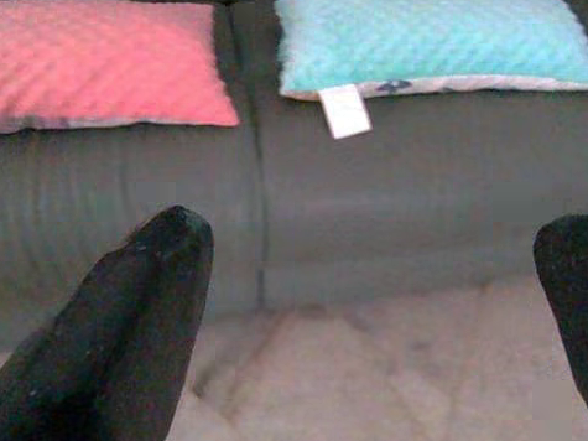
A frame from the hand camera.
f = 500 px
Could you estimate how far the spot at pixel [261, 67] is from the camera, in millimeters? 725
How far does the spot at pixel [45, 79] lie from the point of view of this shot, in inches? 21.4
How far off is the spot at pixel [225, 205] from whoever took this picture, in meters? 0.585
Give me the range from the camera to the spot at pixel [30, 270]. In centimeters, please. 58.1
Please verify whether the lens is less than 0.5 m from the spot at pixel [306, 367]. Nope.
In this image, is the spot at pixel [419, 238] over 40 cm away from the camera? Yep.
